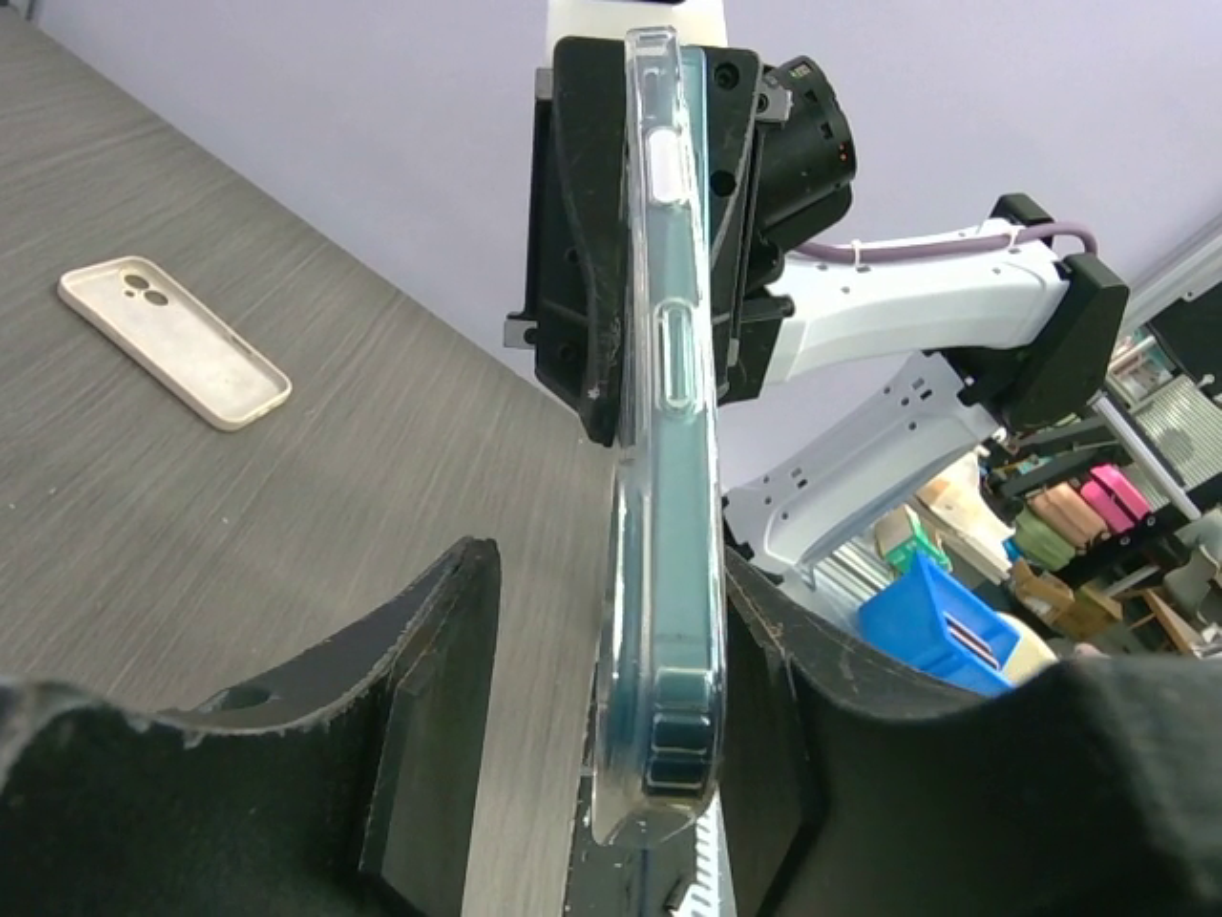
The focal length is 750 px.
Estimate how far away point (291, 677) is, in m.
0.081
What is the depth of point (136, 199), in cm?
60.4
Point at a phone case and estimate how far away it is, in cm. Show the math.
Location: (125, 297)
Opposite edges: (89, 265), (264, 413)
Apparent span = √((264 - 89)² + (413 - 265)²) = 229 px
True span ≈ 15.8 cm
Depth = focal length × true span / apparent span = 750 × 15.8 / 229 = 51.7 cm
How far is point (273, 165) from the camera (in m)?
0.748
